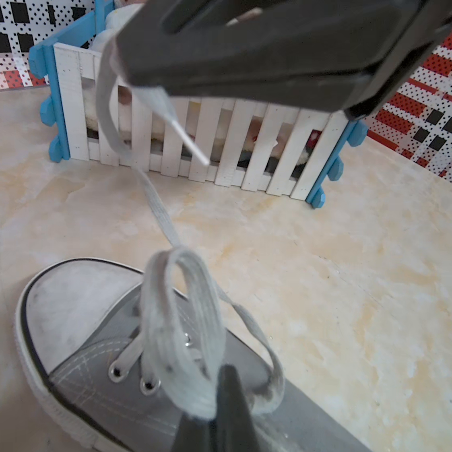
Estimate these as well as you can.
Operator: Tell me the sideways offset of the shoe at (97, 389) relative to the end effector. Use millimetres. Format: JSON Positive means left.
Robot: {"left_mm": 54}
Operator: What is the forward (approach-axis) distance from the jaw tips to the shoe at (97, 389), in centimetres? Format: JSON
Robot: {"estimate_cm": 1.9}
